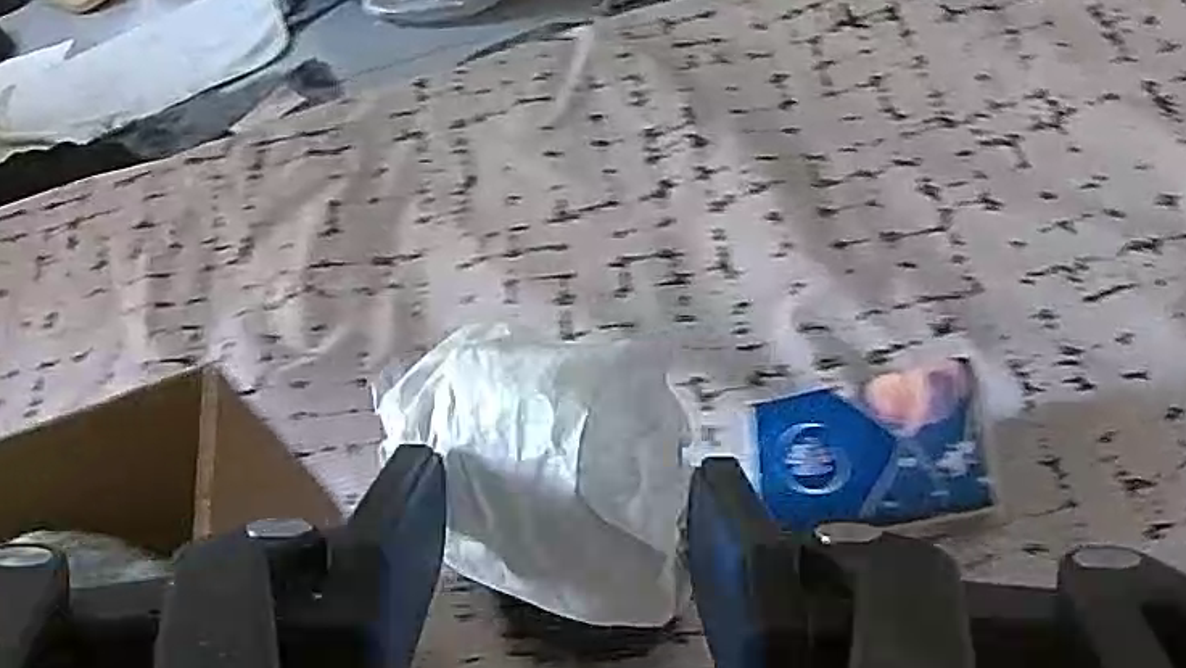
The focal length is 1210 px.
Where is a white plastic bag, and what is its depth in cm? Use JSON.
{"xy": [555, 438], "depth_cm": 13.7}
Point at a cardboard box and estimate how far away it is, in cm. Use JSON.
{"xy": [163, 467], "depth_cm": 34.6}
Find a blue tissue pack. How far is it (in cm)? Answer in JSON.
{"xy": [897, 446], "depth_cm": 34.4}
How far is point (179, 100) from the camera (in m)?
1.660
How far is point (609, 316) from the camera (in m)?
0.461
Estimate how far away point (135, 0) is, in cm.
201.4
